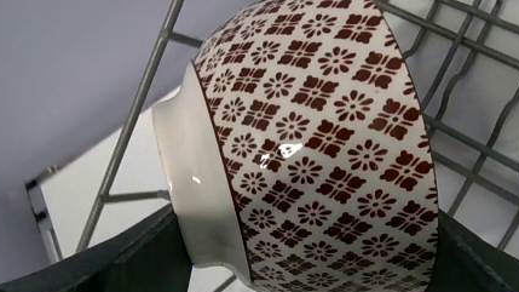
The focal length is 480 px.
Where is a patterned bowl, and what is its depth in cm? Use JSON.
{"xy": [292, 137], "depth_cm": 10.5}
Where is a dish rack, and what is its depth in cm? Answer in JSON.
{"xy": [459, 49], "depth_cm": 24.3}
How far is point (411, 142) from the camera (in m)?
0.105
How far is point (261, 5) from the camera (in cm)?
12.8
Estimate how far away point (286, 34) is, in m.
0.115
